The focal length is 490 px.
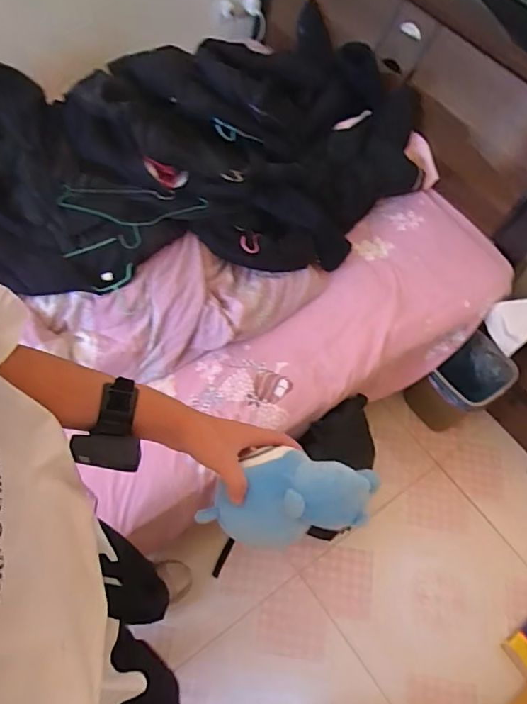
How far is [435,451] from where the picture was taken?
1.626 metres

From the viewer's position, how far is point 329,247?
1441 mm

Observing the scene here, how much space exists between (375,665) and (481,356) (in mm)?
955

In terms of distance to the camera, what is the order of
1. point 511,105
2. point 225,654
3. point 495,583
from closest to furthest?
point 225,654, point 495,583, point 511,105

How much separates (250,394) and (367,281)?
51.8 centimetres

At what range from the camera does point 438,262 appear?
1505 mm

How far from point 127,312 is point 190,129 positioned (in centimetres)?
51.2

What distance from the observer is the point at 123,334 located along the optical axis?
1.211 metres

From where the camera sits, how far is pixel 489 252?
1.550 m

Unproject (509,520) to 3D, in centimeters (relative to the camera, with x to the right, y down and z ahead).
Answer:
(78.2, 53.6, 152.9)

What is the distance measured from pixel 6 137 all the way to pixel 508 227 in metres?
1.524

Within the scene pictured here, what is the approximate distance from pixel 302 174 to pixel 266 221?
0.210m

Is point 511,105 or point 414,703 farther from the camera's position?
point 511,105

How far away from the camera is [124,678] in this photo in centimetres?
52.1

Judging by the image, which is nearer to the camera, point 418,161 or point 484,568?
point 484,568

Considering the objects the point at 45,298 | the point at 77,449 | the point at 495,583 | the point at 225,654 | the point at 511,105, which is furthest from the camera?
the point at 511,105

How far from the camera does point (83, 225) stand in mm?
1216

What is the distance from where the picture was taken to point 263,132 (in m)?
1.360

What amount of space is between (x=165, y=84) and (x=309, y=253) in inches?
23.43

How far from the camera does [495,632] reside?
1352 mm

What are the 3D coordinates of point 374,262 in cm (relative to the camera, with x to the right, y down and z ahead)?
(33.2, -26.5, 148.3)

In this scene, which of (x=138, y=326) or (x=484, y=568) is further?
(x=484, y=568)

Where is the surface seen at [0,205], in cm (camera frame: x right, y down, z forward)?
(-62.9, -34.7, 117.6)
